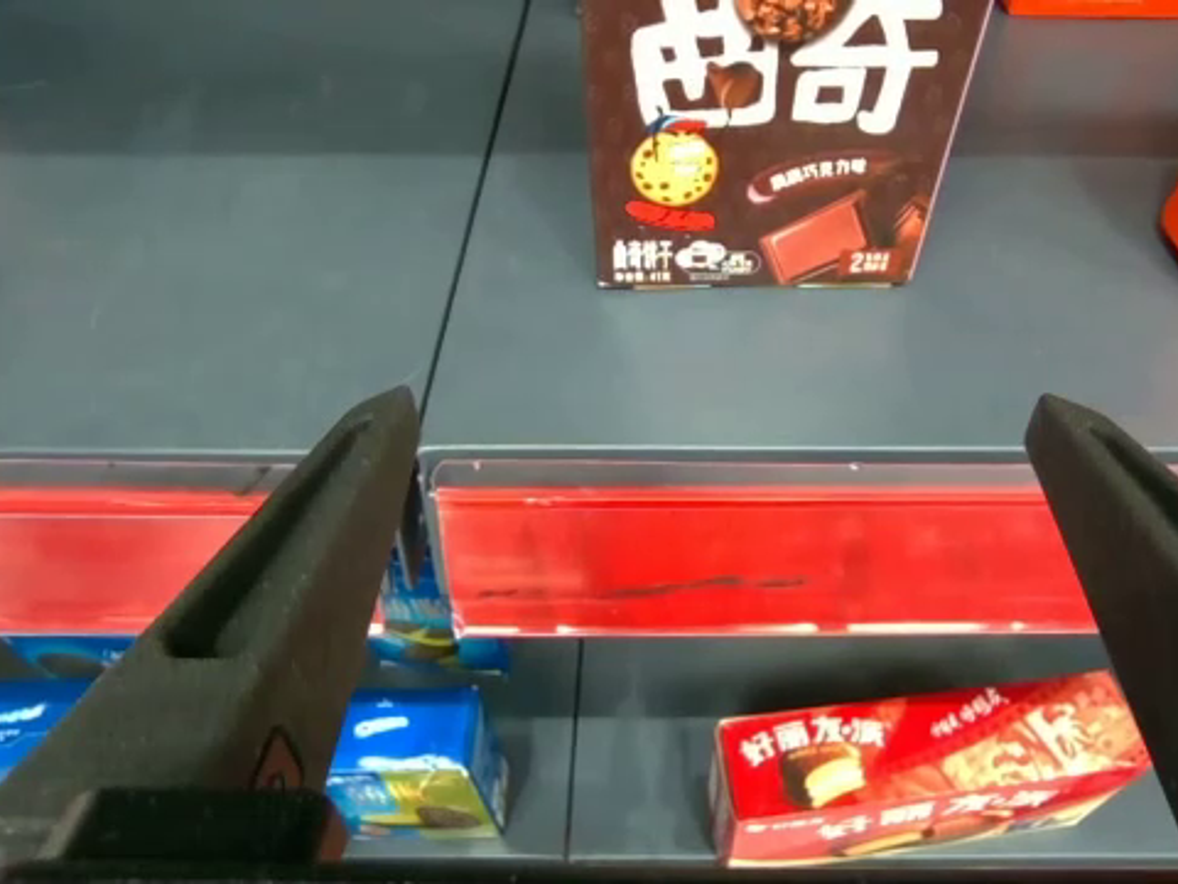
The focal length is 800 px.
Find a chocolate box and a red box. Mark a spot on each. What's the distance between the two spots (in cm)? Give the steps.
Chocolate box: at (776, 106), depth ≈ 19.0 cm
Red box: at (852, 782), depth ≈ 44.2 cm
Offset across the image ≈ 27.9 cm
Depth offset = 44.2 - 19.0 = 25.2 cm
Straight-line distance = sqrt(offset across the image^2 + depth offset^2) = sqrt(27.9^2 + 25.2^2) = 37.6 cm
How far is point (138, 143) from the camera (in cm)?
28.3
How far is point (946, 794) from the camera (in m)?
0.440
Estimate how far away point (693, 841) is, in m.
0.522
